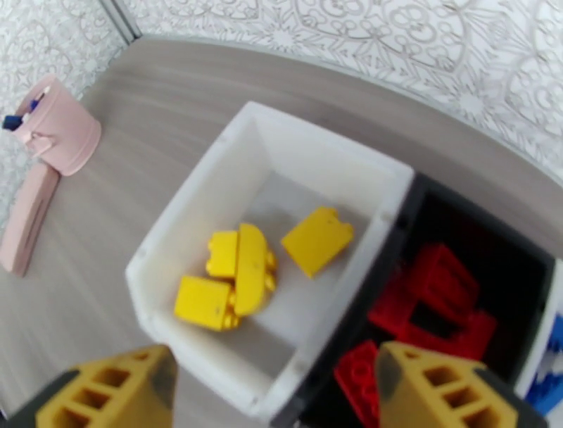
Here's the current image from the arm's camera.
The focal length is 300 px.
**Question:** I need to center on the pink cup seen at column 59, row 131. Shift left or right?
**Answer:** left

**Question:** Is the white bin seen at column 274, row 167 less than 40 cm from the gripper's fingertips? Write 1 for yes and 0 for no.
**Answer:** 1

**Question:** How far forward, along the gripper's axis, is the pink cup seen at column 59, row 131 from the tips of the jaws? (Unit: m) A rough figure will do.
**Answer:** 0.22 m forward.

